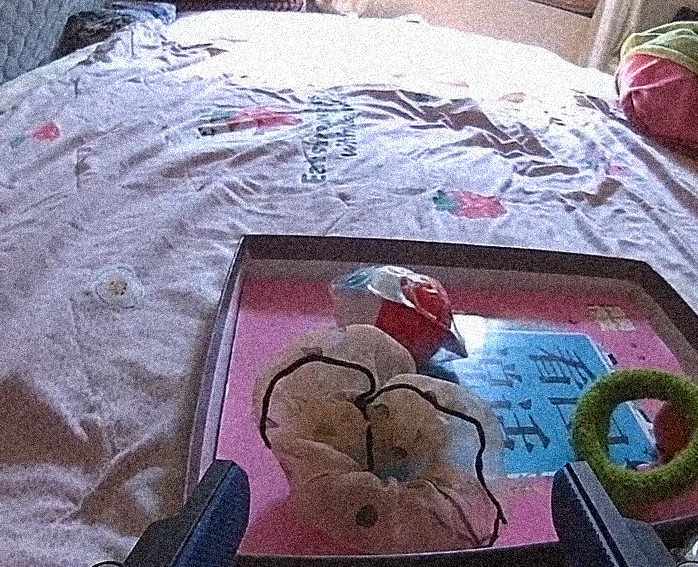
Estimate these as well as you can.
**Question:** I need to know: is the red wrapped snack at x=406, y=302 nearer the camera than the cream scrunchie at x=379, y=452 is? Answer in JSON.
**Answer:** {"estimate": false}

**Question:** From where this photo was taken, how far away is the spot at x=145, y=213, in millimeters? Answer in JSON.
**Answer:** {"estimate_mm": 387}

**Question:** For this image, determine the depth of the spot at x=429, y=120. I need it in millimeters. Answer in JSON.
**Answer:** {"estimate_mm": 676}

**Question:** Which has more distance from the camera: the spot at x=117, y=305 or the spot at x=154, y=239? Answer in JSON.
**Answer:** {"estimate": "spot at x=154, y=239"}

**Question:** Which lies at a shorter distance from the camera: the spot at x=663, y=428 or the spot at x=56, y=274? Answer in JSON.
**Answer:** {"estimate": "spot at x=663, y=428"}

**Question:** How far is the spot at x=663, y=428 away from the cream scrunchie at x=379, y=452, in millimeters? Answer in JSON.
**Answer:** {"estimate_mm": 152}

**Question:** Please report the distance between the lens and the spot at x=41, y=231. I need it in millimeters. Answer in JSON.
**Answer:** {"estimate_mm": 350}

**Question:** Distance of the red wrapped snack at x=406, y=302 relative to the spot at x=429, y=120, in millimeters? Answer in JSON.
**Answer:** {"estimate_mm": 484}

